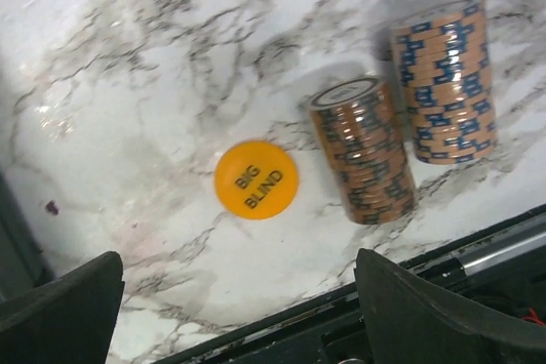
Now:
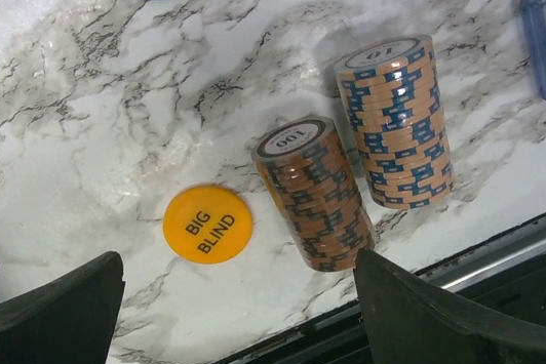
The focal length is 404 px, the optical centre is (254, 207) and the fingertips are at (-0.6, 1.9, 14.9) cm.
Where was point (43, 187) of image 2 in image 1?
[107, 134]
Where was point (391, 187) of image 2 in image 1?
[437, 141]
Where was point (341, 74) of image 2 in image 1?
[396, 29]
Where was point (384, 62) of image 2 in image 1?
[439, 15]
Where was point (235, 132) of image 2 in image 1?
[289, 89]
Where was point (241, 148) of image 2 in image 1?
[293, 105]
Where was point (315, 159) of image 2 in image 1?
[369, 107]
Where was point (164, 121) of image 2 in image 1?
[225, 75]
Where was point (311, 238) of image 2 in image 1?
[358, 188]
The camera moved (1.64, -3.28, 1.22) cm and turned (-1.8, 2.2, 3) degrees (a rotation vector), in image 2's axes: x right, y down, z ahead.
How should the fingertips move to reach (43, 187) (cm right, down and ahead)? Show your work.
Match in image 1: (107, 134)
Lens distortion: small
With the camera's turn undone = (107, 134) rotated by (1.8, -2.2, -3) degrees = (84, 128)
Shift in y = 128 − 187 = -59 px
Pixels from centre = 128 − 207 = -79 px
Depth = (focal length × move down − pixels from centre × move ahead) ÷ shift = (404 × (-3.28) − (-79) × 1.22) ÷ (-59) = (-1325.12 − (-96.38)) ÷ (-59) = -1228.74 ÷ (-59) = 20.8 cm
Right of the camera ≈ -11.0 cm
Down from the camera ≈ -1.1 cm
From the fingertips = (right, down, depth) − fingertips = (-11.0, -1.1, 20.8) − (-0.6, 1.9, 14.9) = (-10.4, -3.0, 5.9) cm
Would the fingertips close on that exact spot? no
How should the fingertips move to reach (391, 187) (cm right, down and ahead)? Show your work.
Match in image 1: (437, 141)
Lens distortion: small
With the camera's turn undone = (437, 141) rotated by (1.8, -2.2, -3) degrees = (416, 120)
Shift in y = 120 − 187 = -67 px
Pixels from centre = 120 − 207 = -87 px
Depth = (focal length × move down − pixels from centre × move ahead) ÷ shift = (404 × (-3.28) − (-87) × 1.22) ÷ (-67) = (-1325.12 − (-106.14)) ÷ (-67) = -1218.98 ÷ (-67) = 18.2 cm
Right of the camera = (x − centre x) × depth ÷ focal length = (391 − 254) × 18.2 ÷ 404 = 6.2 cm
Down from the camera = (y − centre y) × depth ÷ focal length = (187 − 207) × 18.2 ÷ 404 = -0.9 cm
From the fingertips = (right, down, depth) − fingertips = (6.2, -0.9, 18.2) − (-0.6, 1.9, 14.9) = (6.8, -2.8, 3.3) cm
Would the fingertips close on that exact spot? no
